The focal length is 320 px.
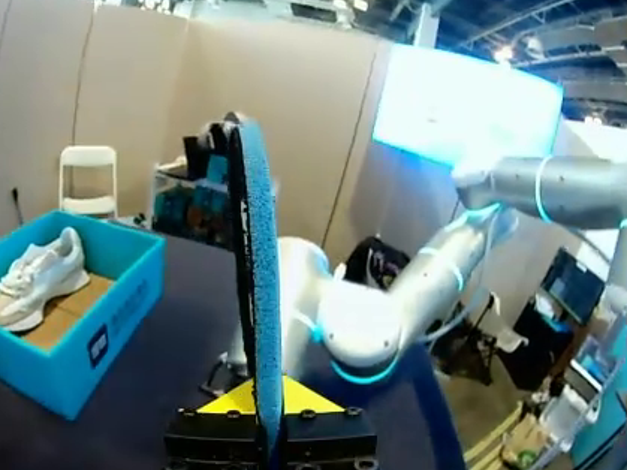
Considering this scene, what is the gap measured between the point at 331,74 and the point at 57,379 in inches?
87.18

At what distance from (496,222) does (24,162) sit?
232.3 cm

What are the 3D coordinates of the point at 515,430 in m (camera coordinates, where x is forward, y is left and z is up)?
(1.335, -1.260, -1.105)

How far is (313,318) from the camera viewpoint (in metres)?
0.388

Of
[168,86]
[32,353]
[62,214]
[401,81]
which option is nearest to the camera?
[32,353]

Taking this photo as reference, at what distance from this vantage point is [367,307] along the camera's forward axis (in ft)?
1.236

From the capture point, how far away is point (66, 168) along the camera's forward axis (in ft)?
5.672

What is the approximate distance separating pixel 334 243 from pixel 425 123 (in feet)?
3.669

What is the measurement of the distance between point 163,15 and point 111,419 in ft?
8.618

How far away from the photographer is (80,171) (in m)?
1.846

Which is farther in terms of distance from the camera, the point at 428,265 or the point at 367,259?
the point at 367,259

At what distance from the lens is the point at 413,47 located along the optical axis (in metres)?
1.530

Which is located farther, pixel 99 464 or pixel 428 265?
pixel 428 265

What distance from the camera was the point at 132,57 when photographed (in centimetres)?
180.9

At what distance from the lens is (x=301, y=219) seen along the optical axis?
2353mm

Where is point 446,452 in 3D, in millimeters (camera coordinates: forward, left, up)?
(435, -256, -380)

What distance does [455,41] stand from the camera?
13.673ft
